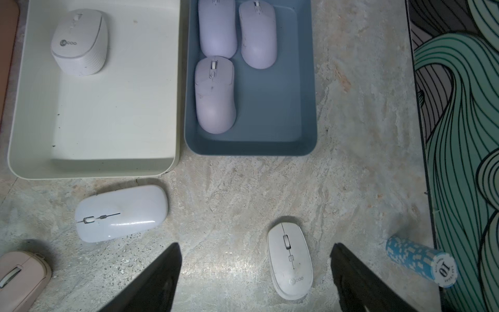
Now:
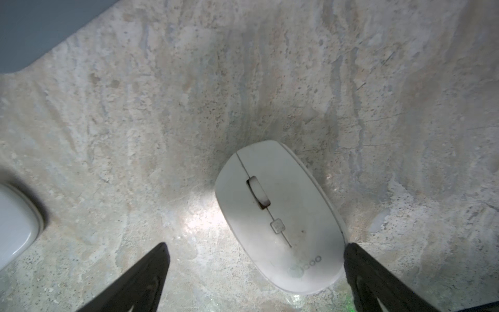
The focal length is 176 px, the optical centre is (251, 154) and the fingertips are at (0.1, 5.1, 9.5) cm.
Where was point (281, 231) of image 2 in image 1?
[292, 260]
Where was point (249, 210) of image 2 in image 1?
[281, 247]
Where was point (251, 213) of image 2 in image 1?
[281, 249]
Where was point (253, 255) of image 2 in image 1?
[275, 268]
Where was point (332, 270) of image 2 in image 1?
[306, 285]
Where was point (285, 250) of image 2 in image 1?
[291, 269]
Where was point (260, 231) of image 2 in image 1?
[283, 257]
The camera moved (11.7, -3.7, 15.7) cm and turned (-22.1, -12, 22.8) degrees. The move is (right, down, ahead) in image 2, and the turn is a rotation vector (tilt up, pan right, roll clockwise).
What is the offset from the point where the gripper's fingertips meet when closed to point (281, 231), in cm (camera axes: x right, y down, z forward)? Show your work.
In image 1: (292, 260)
Lens distortion: small, but non-square pixels can throw off triangulation
Estimated depth ≈ 9.2 cm
Right of the camera ≈ 1.6 cm
Down from the camera ≈ 3.7 cm
Offset = (right, down, depth) - fingertips = (1.6, 3.7, 9.2) - (0.1, 5.1, 9.5) = (1.5, -1.4, -0.3) cm
Between the fingers? maybe
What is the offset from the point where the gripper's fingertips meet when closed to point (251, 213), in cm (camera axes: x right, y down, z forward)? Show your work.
In image 1: (281, 249)
Lens distortion: small
With the camera's turn undone = (281, 249) rotated by (22.1, 12, -22.8) degrees = (336, 154)
Disparity in x = 336 - 251 = 85 px
Pixels from centre = 336 - 251 = 85 px
Depth = (focal length * move right - pixels from centre * move ahead) / disparity = (176 * 11.7 - 85 * 15.7) / 85 = (2059.2 - 1334.5) / 85 = 724.7 / 85 = 8.5 cm
Right of the camera ≈ 0.0 cm
Down from the camera ≈ 2.7 cm
Offset = (right, down, depth) - fingertips = (0.0, 2.7, 8.5) - (0.1, 5.1, 9.5) = (-0.1, -2.4, -1.0) cm
Between the fingers? no
